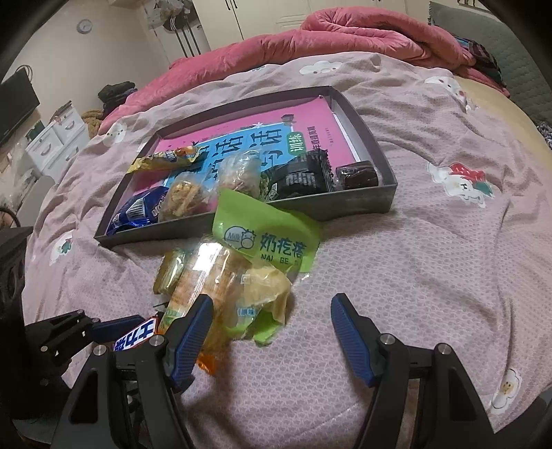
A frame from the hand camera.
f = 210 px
<question>How far does the camera sit from the spot at (273, 342)?
a) 201 mm b) 72 mm c) 337 mm d) 120 mm</question>
<answer>d</answer>
<question>depth of the bed at (414, 242)
a) 57 mm b) 85 mm c) 188 mm d) 126 mm</question>
<answer>d</answer>
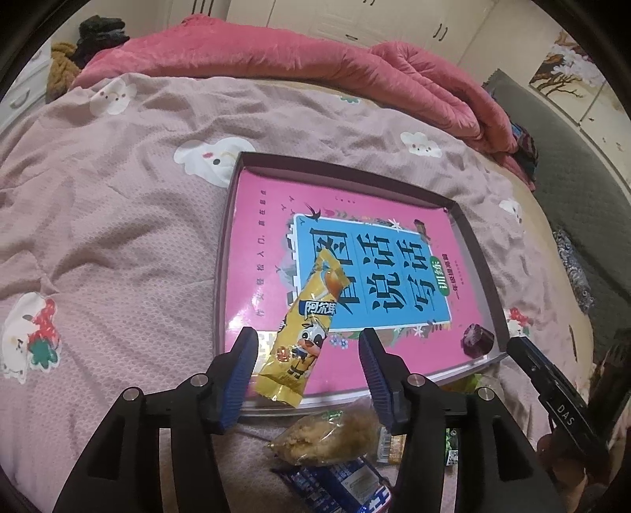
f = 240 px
<question>How far does the camera sit from the yellow snack stick at (304, 336)?
a) 43 mm b) 78 mm c) 260 mm d) 143 mm</question>
<answer>d</answer>
<question>depth of the pink bedspread at (118, 237)
a) 97 mm b) 241 mm c) 153 mm</question>
<answer>c</answer>
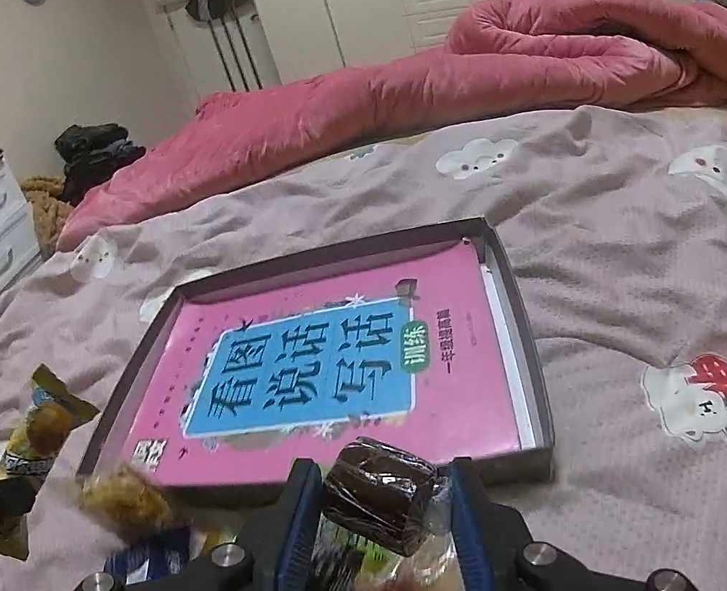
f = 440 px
<question>How far does the camera sit from the wrapped brown cake at (380, 494)?
a) 176 mm b) 106 mm</question>
<answer>b</answer>
<question>depth of the spot at (48, 159)
a) 946 mm b) 3359 mm c) 1783 mm</question>
<answer>c</answer>
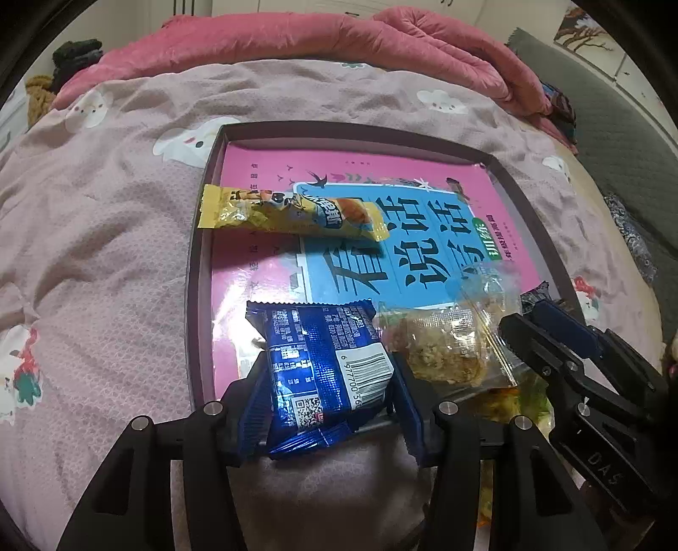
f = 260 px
<question>How far does the camera sit from the dark tray at (197, 297)?
a) 120 mm b) 55 mm c) 81 mm</question>
<answer>a</answer>
<question>depth of the blue snack packet at (322, 339)
a) 467 mm b) 223 mm c) 106 mm d) 978 mm</question>
<answer>c</answer>
